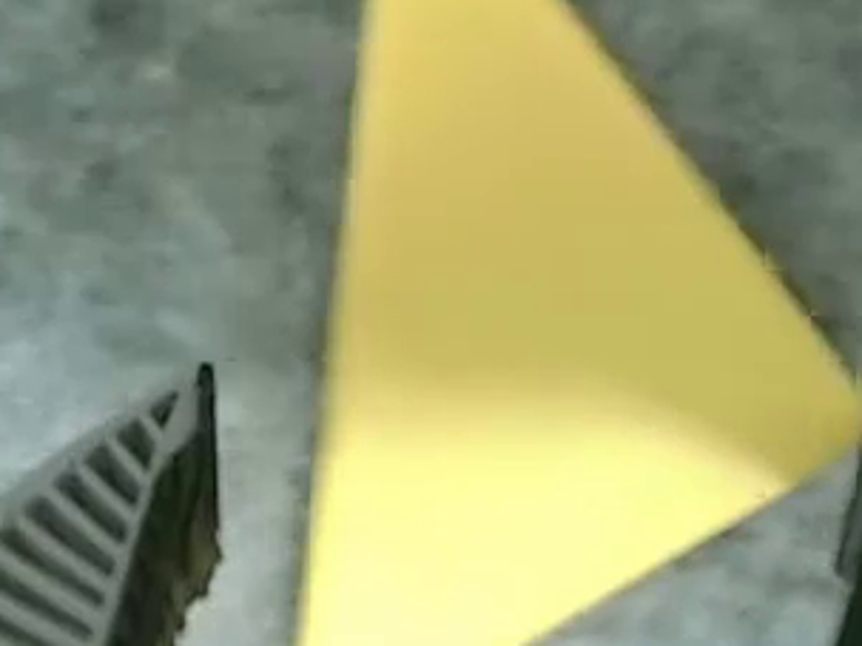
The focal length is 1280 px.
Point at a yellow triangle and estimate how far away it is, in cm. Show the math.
Position in the image: (578, 379)
Edges: (337, 290), (821, 340)
Apparent size = √((821 - 337)² + (340 - 290)²) = 487 px
Actual size ≈ 4.5 cm
Depth = focal length · actual size / apparent size = 1280 · 4.5 / 487 = 11.8 cm
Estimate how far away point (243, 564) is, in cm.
14.0
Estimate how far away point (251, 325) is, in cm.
13.1
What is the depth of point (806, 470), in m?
0.12
